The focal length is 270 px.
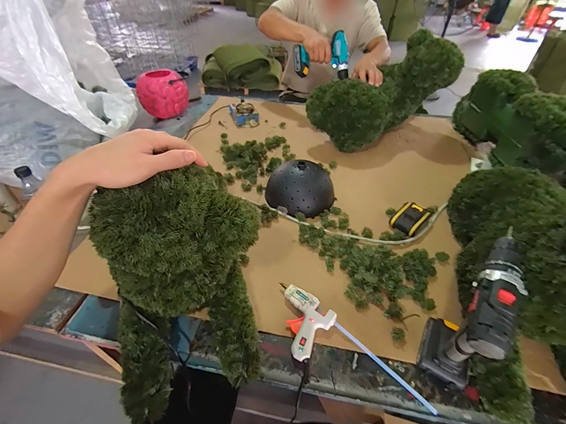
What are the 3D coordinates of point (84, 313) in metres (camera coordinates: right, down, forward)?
(-0.414, 0.212, 0.566)

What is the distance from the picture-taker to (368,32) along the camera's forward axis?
4.318 ft

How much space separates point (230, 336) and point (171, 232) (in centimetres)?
23.1

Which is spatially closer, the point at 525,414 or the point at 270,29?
the point at 525,414

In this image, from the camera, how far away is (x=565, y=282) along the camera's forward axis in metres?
0.425

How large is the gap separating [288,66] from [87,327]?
1.444 meters

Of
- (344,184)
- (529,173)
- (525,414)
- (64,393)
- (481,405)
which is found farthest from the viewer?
(64,393)

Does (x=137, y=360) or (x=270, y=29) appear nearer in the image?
(x=137, y=360)

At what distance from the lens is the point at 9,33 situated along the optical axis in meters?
0.659

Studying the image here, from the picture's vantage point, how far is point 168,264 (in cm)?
37.2

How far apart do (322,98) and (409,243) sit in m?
0.576

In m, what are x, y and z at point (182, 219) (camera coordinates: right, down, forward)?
(-0.133, 0.010, 0.361)

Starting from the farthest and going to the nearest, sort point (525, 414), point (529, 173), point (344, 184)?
point (344, 184) > point (529, 173) > point (525, 414)

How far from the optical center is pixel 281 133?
1.159m

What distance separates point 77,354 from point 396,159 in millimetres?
1478

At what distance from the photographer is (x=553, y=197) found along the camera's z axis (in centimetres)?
59.0

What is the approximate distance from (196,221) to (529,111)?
1.014 m

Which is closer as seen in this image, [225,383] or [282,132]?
[225,383]

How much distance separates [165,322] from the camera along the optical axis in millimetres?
514

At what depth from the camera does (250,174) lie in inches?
35.27

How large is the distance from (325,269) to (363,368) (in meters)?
0.217

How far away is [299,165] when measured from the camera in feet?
2.538

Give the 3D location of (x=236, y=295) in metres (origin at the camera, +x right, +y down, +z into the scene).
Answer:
(-0.090, 0.163, 0.529)
